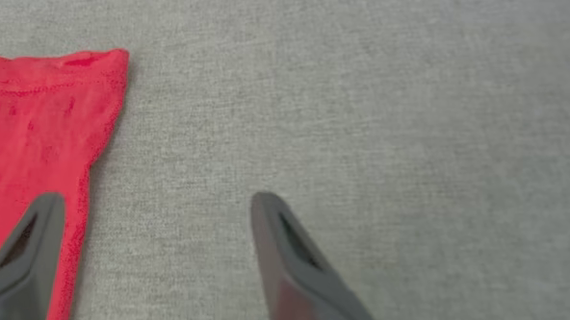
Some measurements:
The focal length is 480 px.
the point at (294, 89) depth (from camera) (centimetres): 21
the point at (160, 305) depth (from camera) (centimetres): 17
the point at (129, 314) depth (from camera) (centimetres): 16
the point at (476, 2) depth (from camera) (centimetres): 24
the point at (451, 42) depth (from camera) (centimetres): 23
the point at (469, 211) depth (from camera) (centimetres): 19
